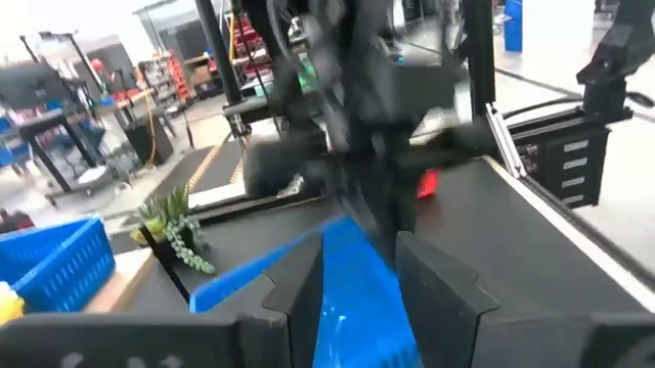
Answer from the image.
### Estimate how far the blue basket at column 57, row 264 sits to the left or right of the gripper tips. Report lengths in mm. Roughly is fine.
Left by 255 mm

### How far past the fingertips, in the pointing direction, is the blue basket at column 57, row 264 in mm? Roughly is fine.
155 mm

